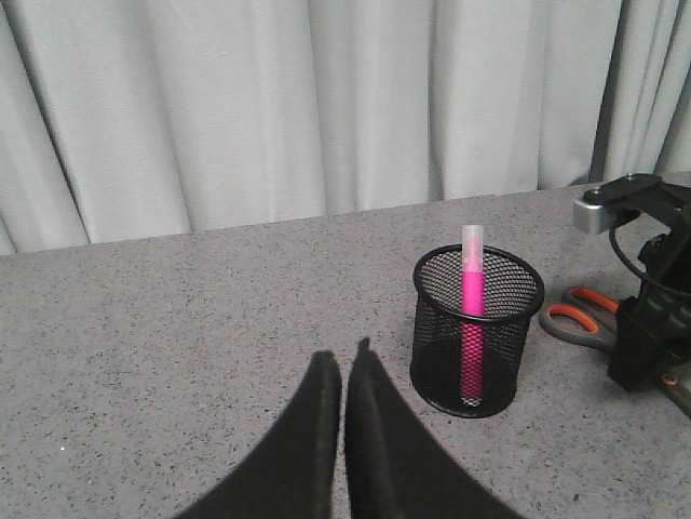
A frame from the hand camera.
1. distance from the point at <300, 88> to the point at <665, 455>?
A: 77.6 centimetres
B: 24.6 centimetres
C: 43.7 centimetres
C
2. Which has the larger depth value, the point at <474, 461> or the point at <284, 318>?
A: the point at <474, 461>
B: the point at <284, 318>
B
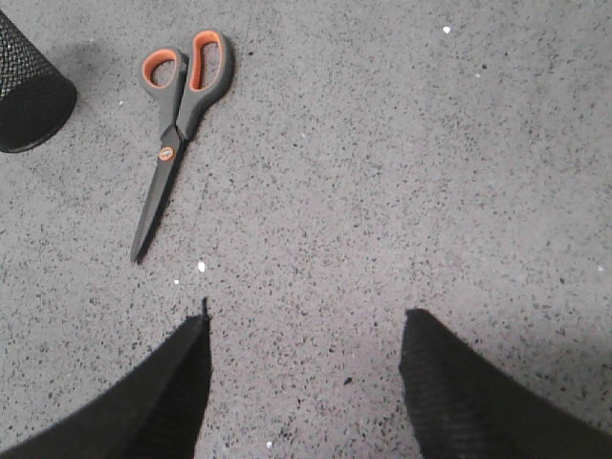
3. distance from the point at <320, 337> to the point at <382, 338>?
A: 7.0 centimetres
B: 3.3 centimetres
B
4. Which has the larger depth value, the point at <98, 29> or the point at <4, 410>?
A: the point at <98, 29>
B: the point at <4, 410>
A
